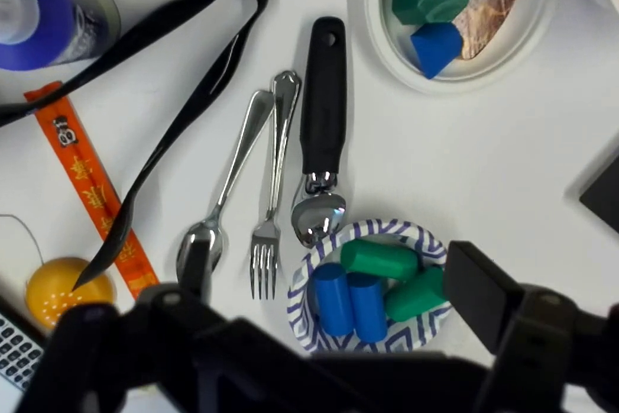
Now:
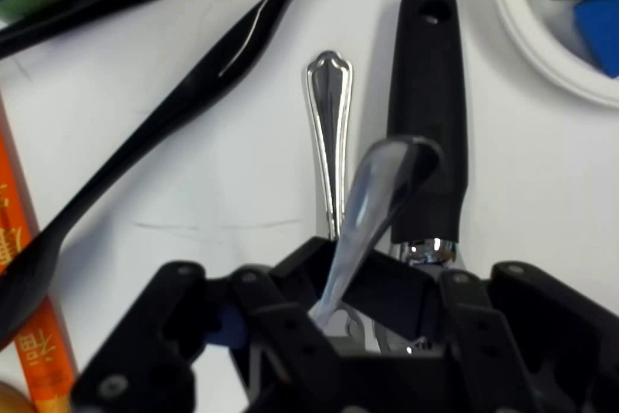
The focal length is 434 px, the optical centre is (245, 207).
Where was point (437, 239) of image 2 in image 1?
[327, 172]
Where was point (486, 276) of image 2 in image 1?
[357, 189]
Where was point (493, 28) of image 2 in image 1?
[370, 42]
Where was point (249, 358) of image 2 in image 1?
on the gripper
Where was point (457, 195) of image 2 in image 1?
[339, 149]
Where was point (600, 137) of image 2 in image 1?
[427, 109]
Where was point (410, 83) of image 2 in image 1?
[317, 83]
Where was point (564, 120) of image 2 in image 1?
[407, 99]
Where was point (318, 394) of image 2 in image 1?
on the gripper
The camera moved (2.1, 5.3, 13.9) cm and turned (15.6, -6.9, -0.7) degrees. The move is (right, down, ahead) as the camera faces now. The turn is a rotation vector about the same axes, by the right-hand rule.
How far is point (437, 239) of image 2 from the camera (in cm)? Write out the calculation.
Same point in image 1: (327, 172)
Lens distortion: small
Corrected for the turn = (327, 172) rotated by (-15.6, 6.9, 0.7) degrees = (384, 294)
Shift in y = 294 - 239 = 55 px
Pixels from centre = 294 - 207 = 87 px
Depth = (focal length * move down - pixels from centre * move ahead) / shift = (434 * 5.3 - 87 * 13.9) / 55 = (2300.2 - 1209.3) / 55 = 1090.9 / 55 = 19.8 cm
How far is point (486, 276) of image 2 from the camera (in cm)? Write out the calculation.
Same point in image 1: (357, 189)
Lens distortion: small
Corrected for the turn = (357, 189) rotated by (-15.6, 6.9, 0.7) degrees = (419, 313)
Shift in x = 419 - 486 = -67 px
Pixels from centre = 419 - 245 = 174 px
Depth = (focal length * move right - pixels from centre * move ahead) / shift = (434 * 2.1 - 174 * 13.9) / (-67) = (911.4 - 2418.6) / (-67) = -1507.2 / (-67) = 22.5 cm
